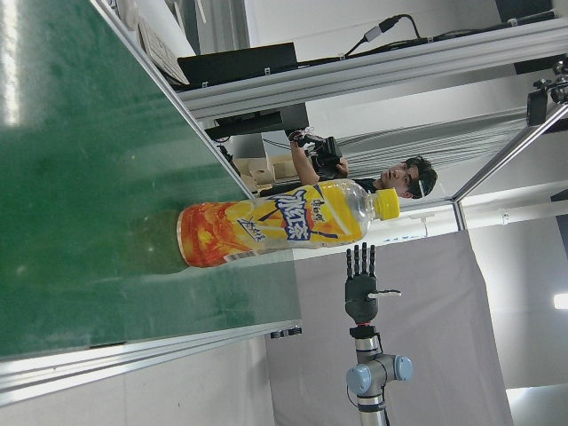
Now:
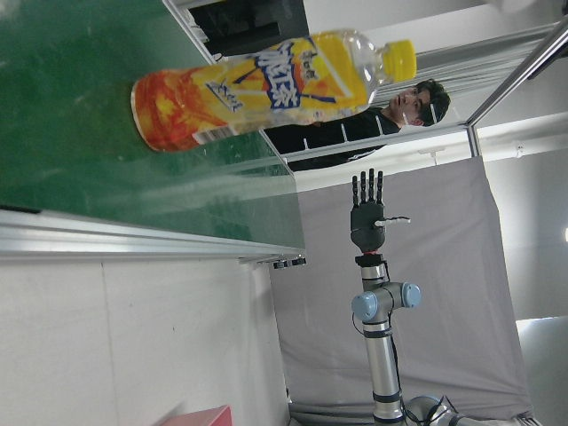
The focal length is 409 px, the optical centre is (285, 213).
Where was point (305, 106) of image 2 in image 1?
[314, 240]
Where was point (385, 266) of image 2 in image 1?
[378, 338]
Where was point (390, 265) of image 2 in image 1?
[382, 337]
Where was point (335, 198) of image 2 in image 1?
[330, 266]
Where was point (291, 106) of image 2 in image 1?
[303, 238]
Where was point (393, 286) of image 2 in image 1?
[386, 358]
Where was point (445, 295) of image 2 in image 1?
[437, 366]
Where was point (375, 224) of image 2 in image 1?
[368, 296]
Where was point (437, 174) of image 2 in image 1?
[426, 246]
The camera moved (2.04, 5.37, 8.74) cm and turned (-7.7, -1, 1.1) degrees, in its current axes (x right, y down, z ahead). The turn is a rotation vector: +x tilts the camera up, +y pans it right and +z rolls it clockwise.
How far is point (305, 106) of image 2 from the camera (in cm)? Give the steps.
In image 1: (314, 240)
Lens distortion: small
Corrected for the turn = (314, 240) rotated by (7.7, 1, -1.1) degrees = (321, 184)
Parallax in y = 184 − 106 = 78 px
Pixels from centre = 184 − 213 = -29 px
Depth = (focal length × move down − pixels from centre × move ahead) ÷ parallax = (409 × 5.37 − (-29) × 8.74) ÷ 78 = (2196.33 − (-253.46)) ÷ 78 = 2449.79 ÷ 78 = 31.4 cm
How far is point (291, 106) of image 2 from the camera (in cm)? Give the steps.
In image 1: (303, 238)
Lens distortion: small
Corrected for the turn = (303, 238) rotated by (7.7, 1, -1.1) degrees = (310, 183)
Parallax in y = 183 − 106 = 77 px
Pixels from centre = 183 − 213 = -30 px
Depth = (focal length × move down − pixels from centre × move ahead) ÷ parallax = (409 × 5.37 − (-30) × 8.74) ÷ 77 = (2196.33 − (-262.2)) ÷ 77 = 2458.53 ÷ 77 = 31.9 cm
